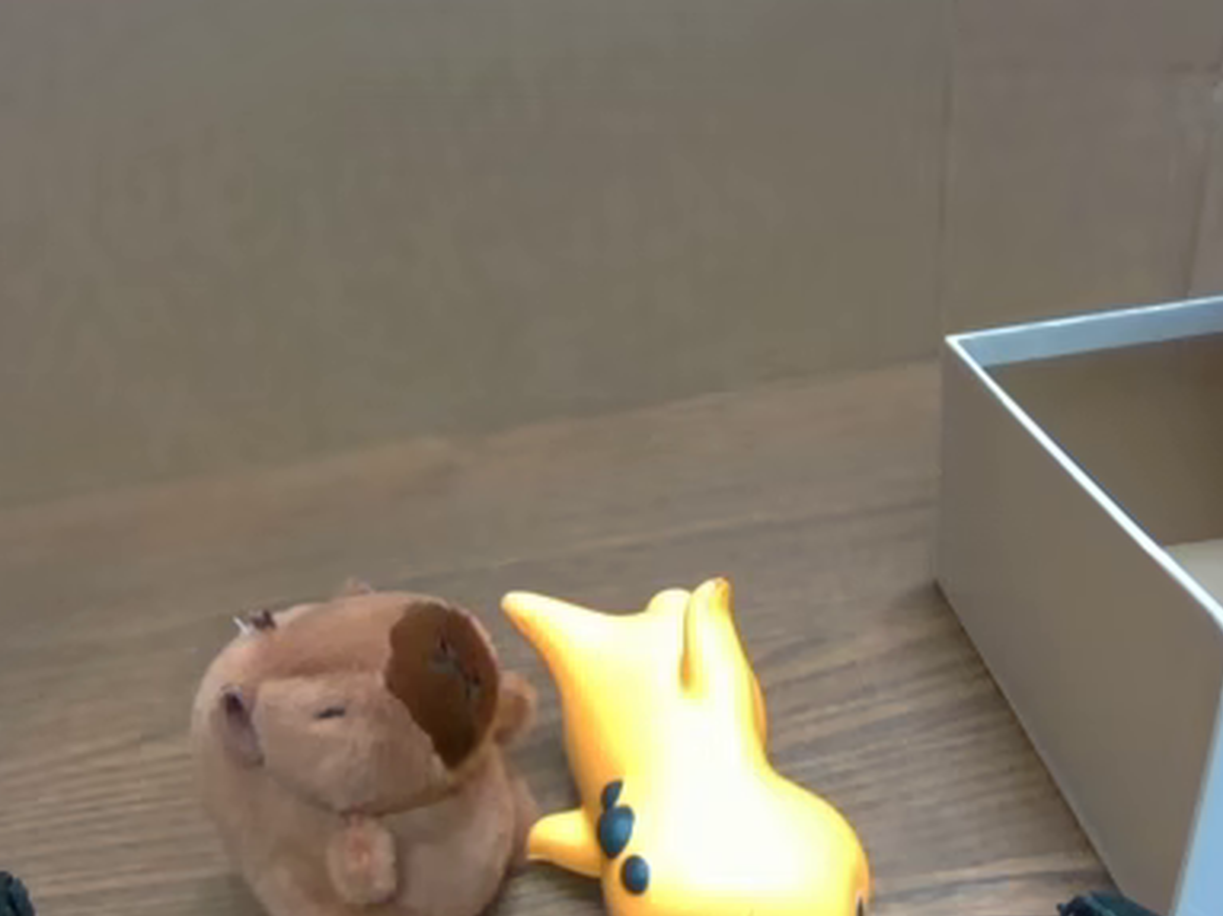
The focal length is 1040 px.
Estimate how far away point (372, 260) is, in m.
0.560
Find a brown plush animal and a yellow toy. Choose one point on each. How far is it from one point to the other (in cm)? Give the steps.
Brown plush animal: pixel (362, 706), depth ≈ 24.6 cm
Yellow toy: pixel (723, 850), depth ≈ 23.7 cm
Difference in the image plane ≈ 9.0 cm
Depth difference = 24.6 − 23.7 = 0.9 cm
Total distance = √(difference in the image plane² + depth difference²) = √(9.0² + 0.9²) = 9.0 cm
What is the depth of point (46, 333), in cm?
57.4
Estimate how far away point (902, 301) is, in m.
0.587
